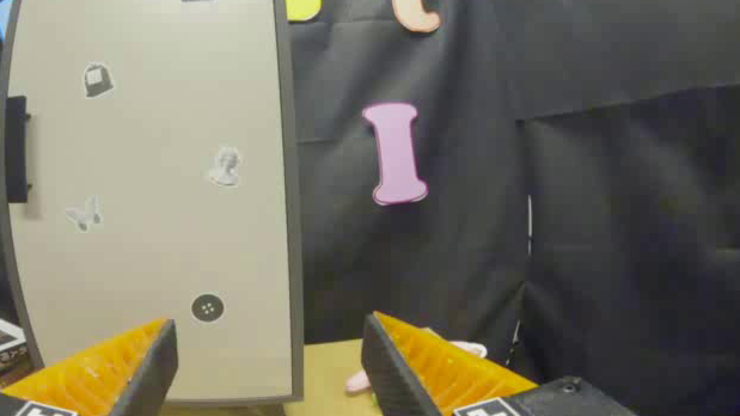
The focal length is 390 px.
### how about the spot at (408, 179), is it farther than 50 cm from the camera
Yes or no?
Yes

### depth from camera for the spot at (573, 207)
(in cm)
105.5 cm

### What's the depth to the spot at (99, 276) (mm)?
376 mm

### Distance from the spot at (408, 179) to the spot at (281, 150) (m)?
0.707 m

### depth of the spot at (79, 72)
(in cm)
33.5 cm

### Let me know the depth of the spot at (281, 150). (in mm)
434 mm

